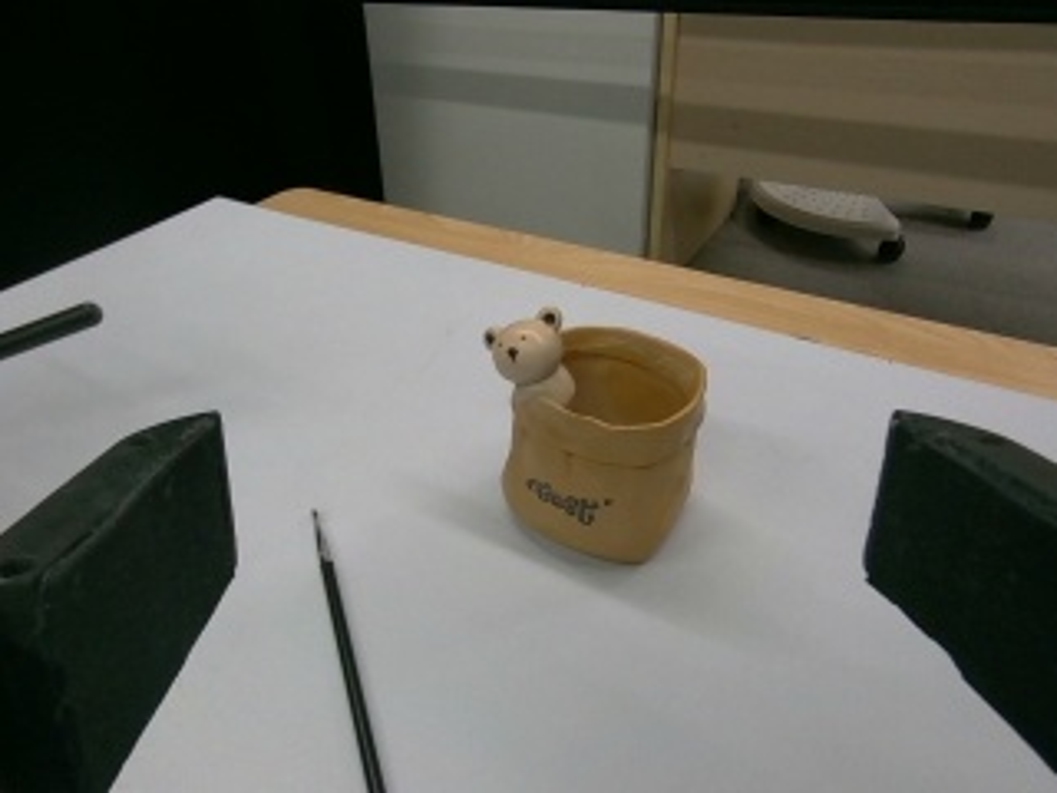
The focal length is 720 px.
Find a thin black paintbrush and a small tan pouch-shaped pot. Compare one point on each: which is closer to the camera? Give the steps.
Thin black paintbrush: pixel (322, 543), depth: about 32.5 cm
Small tan pouch-shaped pot: pixel (599, 467), depth: about 27.7 cm
Compare the depths: 27.7 < 32.5
Answer: small tan pouch-shaped pot
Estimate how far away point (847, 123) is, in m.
1.308
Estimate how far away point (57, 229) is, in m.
1.191
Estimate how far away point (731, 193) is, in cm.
199.9
